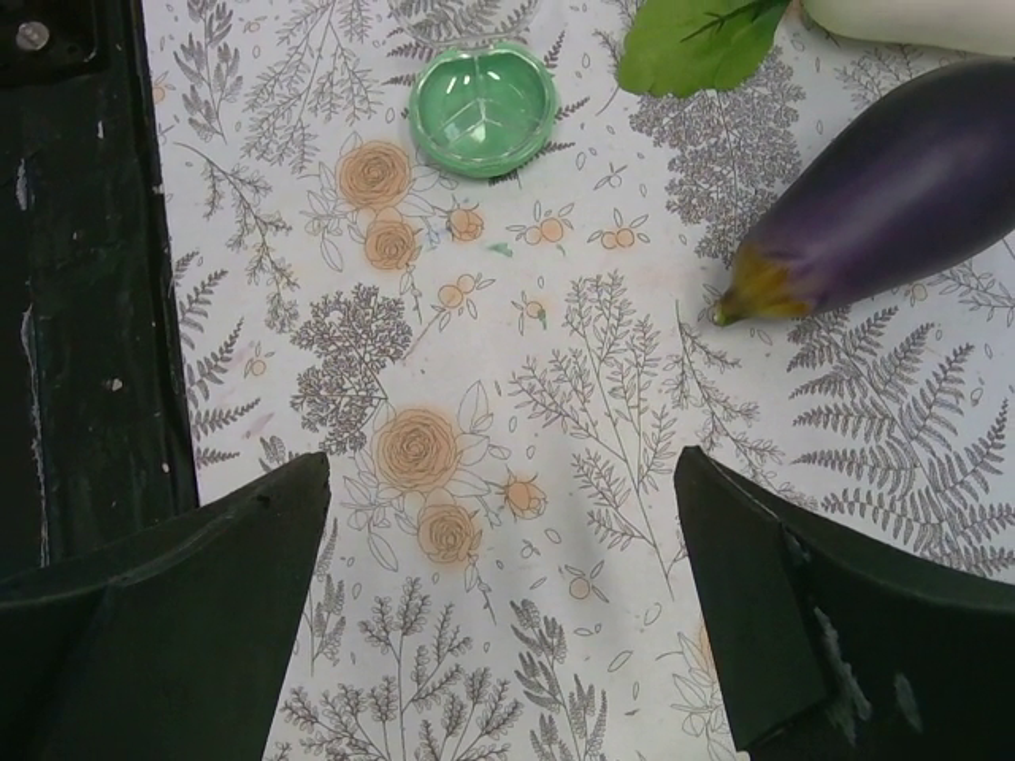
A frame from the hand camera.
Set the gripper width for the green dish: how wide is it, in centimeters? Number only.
7.3

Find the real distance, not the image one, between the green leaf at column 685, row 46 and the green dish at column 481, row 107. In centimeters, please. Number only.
11.0

